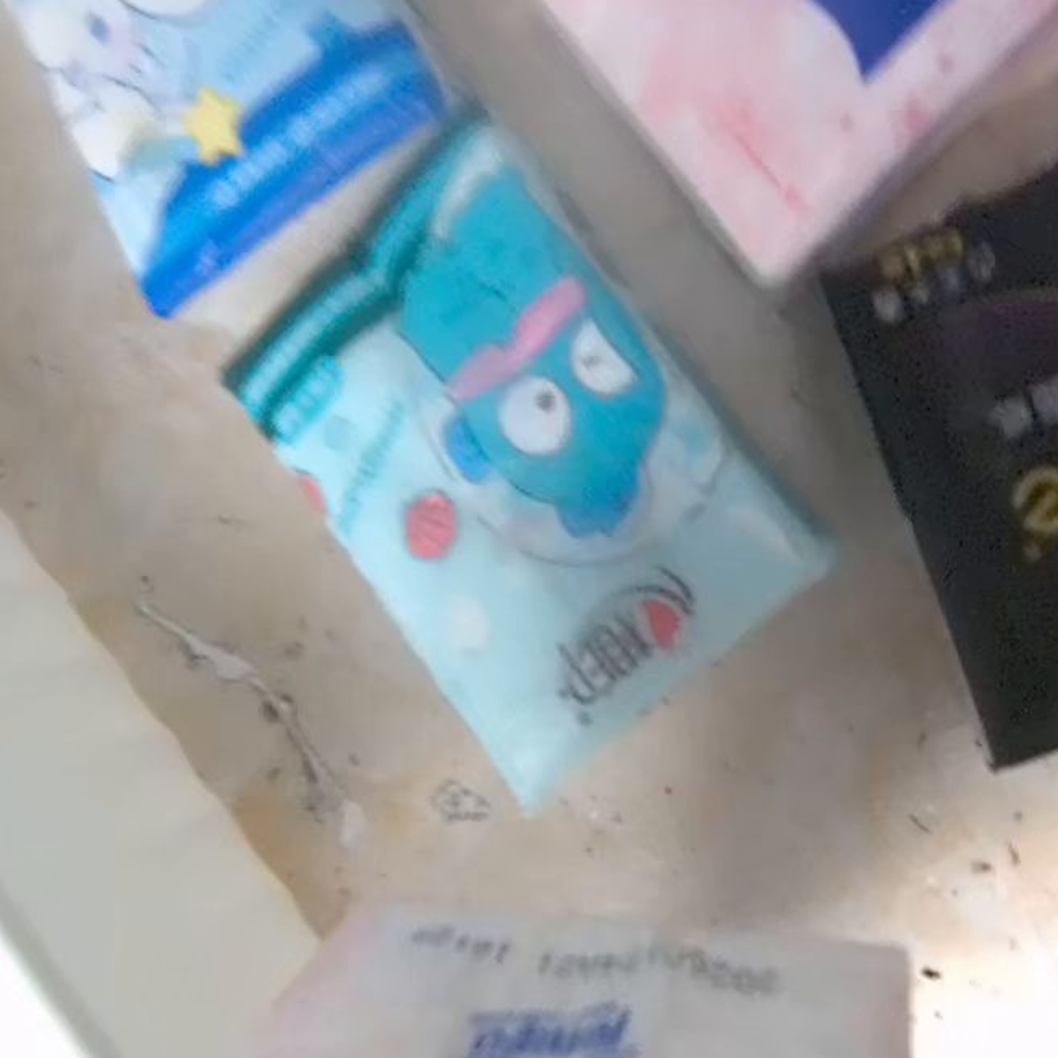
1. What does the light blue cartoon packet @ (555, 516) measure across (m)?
About 0.05 m.
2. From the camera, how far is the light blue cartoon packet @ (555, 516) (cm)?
Looks like 14 cm.
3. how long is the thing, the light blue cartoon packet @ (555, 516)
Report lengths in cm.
Best guess, 7 cm.
